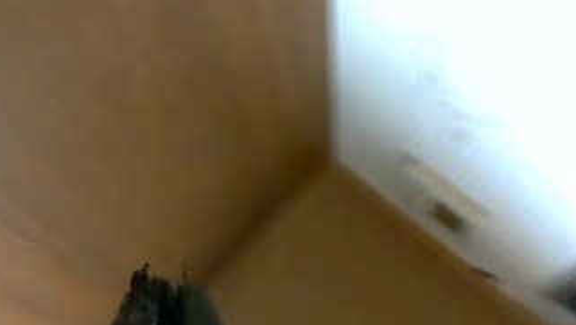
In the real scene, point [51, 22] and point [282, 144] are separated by 50 cm, point to point.
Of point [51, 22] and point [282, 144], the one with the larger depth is point [282, 144].
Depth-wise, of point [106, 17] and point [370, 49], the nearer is point [106, 17].
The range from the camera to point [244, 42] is 58 cm.
